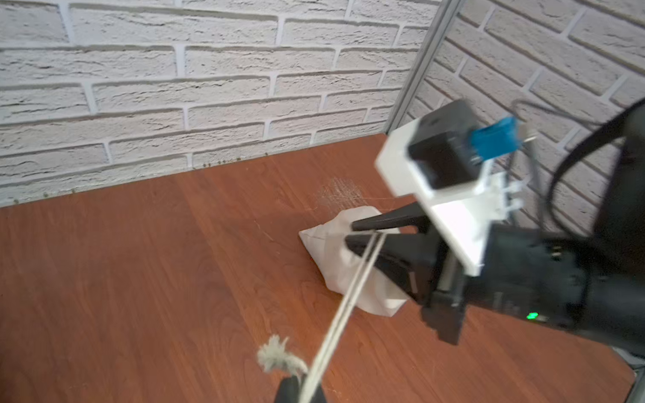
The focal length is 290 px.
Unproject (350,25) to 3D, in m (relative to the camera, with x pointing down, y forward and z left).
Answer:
(-0.321, 0.594, -0.052)

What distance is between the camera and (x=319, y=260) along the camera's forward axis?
472 mm

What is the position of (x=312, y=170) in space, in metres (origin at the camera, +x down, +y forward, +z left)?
(-0.064, 0.664, 0.027)

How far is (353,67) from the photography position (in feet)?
2.19

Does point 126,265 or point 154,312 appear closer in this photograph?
point 154,312

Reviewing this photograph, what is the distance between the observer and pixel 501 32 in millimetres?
644

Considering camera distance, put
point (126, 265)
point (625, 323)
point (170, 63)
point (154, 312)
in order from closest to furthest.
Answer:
point (625, 323) < point (154, 312) < point (126, 265) < point (170, 63)

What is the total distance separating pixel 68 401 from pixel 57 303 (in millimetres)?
120

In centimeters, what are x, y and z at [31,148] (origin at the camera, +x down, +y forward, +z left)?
(-7.4, 40.0, 43.3)

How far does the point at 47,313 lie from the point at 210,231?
9.08 inches

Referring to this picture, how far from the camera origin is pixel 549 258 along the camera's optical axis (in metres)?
0.18

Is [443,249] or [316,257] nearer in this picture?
[443,249]

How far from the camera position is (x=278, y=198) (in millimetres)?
574

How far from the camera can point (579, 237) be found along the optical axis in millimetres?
190

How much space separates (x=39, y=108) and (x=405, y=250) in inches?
20.04

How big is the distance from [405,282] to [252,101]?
1.522 feet

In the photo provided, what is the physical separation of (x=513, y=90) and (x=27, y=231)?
0.90 meters

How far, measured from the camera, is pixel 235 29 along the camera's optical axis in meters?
0.47

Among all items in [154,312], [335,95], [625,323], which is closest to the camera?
[625,323]

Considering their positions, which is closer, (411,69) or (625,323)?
(625,323)

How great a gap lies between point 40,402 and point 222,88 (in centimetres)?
47.9

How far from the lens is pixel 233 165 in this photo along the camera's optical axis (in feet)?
1.96

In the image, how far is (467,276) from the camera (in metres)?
0.19
